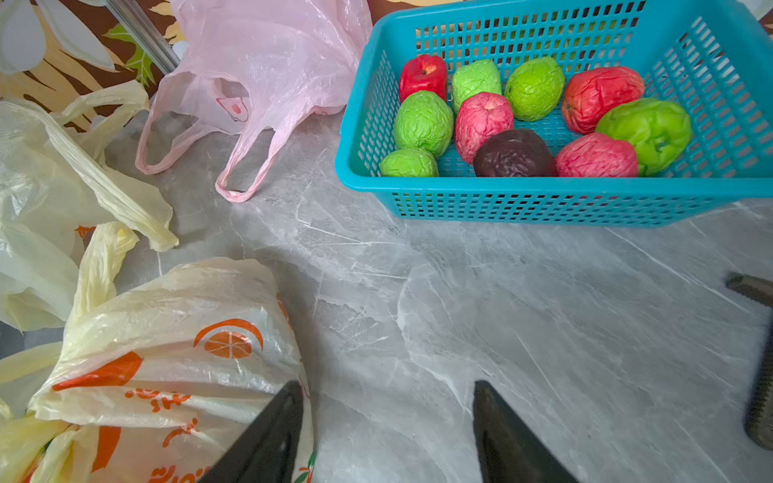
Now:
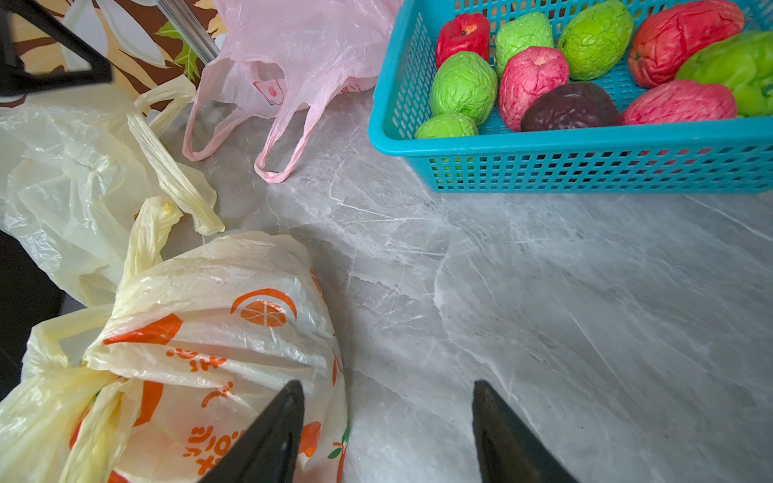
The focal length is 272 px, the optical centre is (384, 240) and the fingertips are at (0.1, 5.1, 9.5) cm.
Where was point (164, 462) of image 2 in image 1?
out of view
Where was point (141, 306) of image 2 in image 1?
[96, 346]
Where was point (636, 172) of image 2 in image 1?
[565, 210]
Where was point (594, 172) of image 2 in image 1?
[532, 209]
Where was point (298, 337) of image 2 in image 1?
[265, 366]
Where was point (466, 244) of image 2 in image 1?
[426, 268]
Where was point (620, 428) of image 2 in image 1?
[554, 432]
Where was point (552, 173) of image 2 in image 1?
[499, 208]
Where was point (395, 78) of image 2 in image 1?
[361, 113]
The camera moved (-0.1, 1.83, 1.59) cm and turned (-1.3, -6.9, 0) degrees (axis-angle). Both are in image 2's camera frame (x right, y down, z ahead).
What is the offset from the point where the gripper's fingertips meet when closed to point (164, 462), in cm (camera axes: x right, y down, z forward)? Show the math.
Same point in image 1: out of view, so can't triangulate
Depth by eye ≈ 15.3 cm
Right of the camera ≈ -12.4 cm
Down from the camera ≈ 11.7 cm
From the fingertips = (right, down, depth) - fingertips = (-12.4, 11.7, 15.3) - (0.1, 5.1, 9.5) = (-12.5, 6.6, 5.8) cm
Would closing now pinch that exact spot? no
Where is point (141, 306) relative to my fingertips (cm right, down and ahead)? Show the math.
Same point in image 1: (96, 346)
Lens distortion: small, but non-square pixels can throw off triangulation
Depth by eye ≈ 18.5 cm
Right of the camera ≈ -16.6 cm
Down from the camera ≈ 4.2 cm
From the fingertips = (right, down, depth) - fingertips = (-16.6, 4.2, 18.5) - (0.1, 5.1, 9.5) = (-16.7, -0.9, 9.0) cm
Would closing now pinch that exact spot? no
